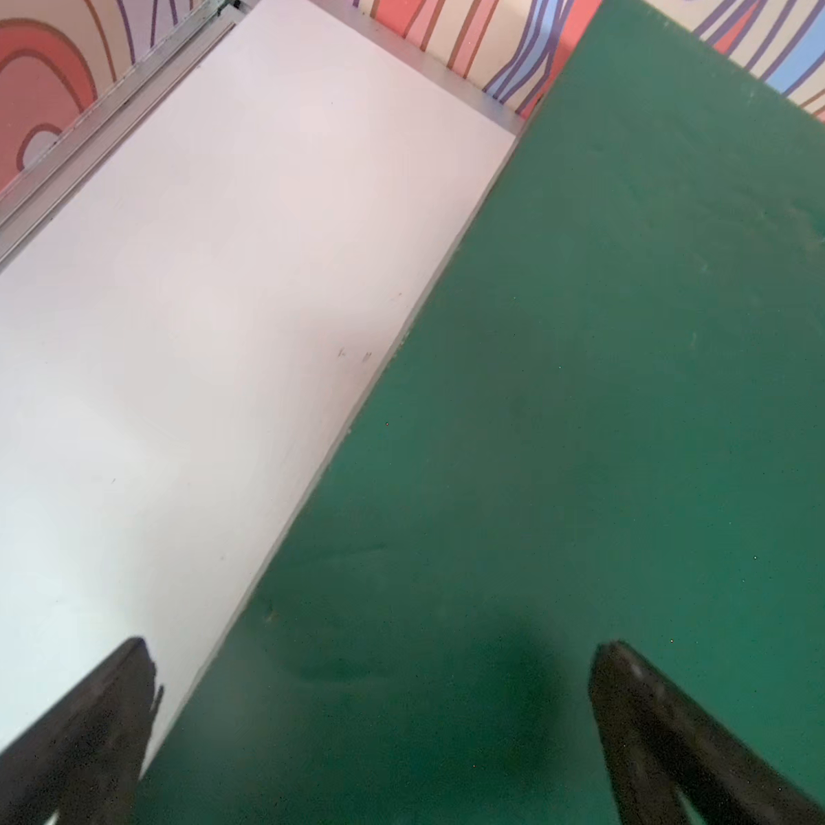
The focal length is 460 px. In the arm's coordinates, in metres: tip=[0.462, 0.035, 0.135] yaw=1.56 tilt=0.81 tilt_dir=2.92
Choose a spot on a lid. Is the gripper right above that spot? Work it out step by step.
Lid: pixel (670, 427)
Spot straight below the gripper: (309, 614)
Error right in the picture: about 0.078 m
Error up in the picture: about 0.050 m
Picture right, in the arm's axes = (cos(yaw), sin(yaw)) = (cos(1.56), sin(1.56)) = (0.011, 1.000)
Picture up, in the arm's axes = (-sin(yaw), cos(yaw)) = (-1.000, 0.011)
Move = error right * picture right + error up * picture up = 0.078 * (0.011, 1.000) + 0.050 * (-1.000, 0.011) = (-0.049, 0.079) m
Goal = tip + move = (0.462, 0.035) + (-0.049, 0.079) = (0.413, 0.114) m
Length of the move = sqrt((-0.049)^2 + 0.079^2) = 0.093 m
Lined up (within 0.02 m)? 0.093 >= 0.02, so no
